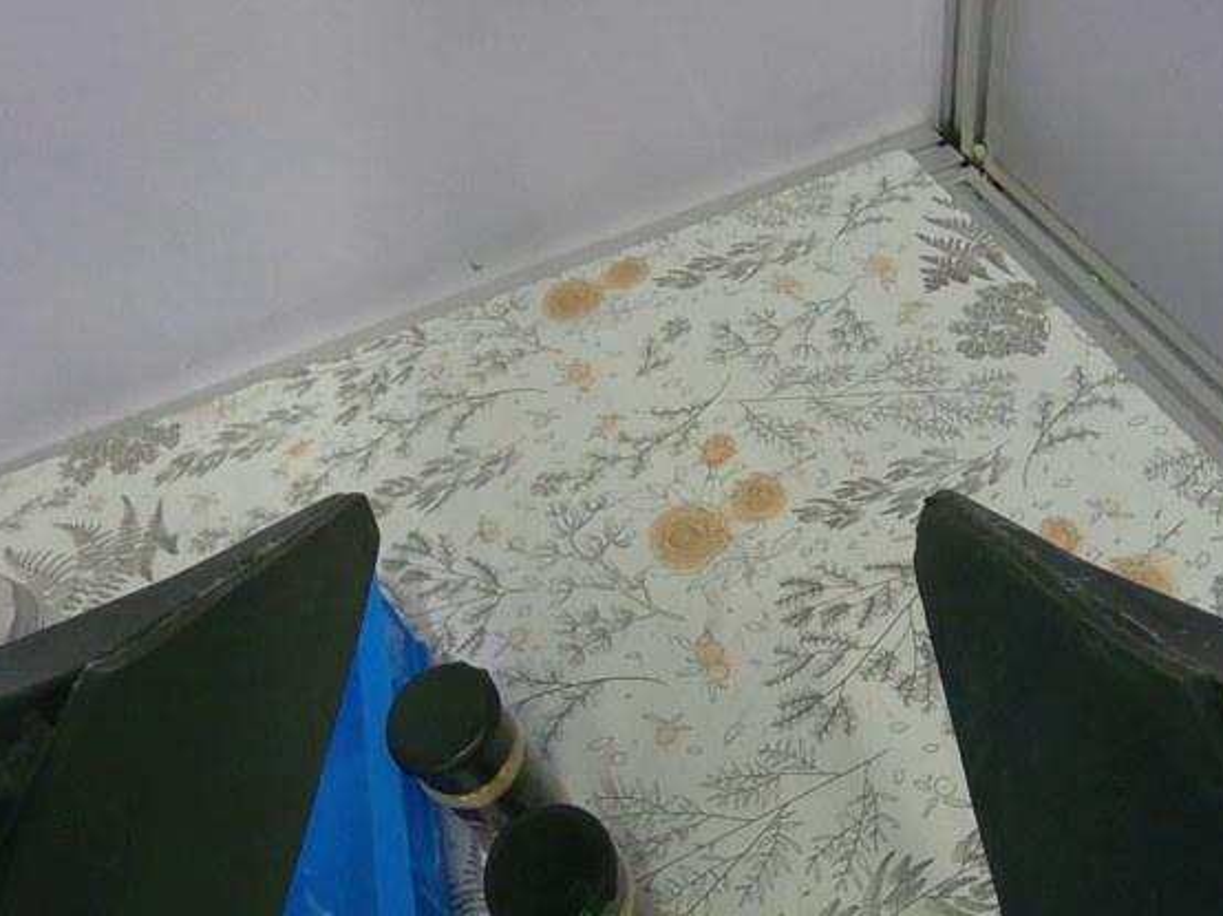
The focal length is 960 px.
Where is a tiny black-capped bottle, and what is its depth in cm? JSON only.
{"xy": [458, 740], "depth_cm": 31.9}
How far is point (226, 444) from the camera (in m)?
0.591
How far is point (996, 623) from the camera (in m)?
0.115
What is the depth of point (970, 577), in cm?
12.5
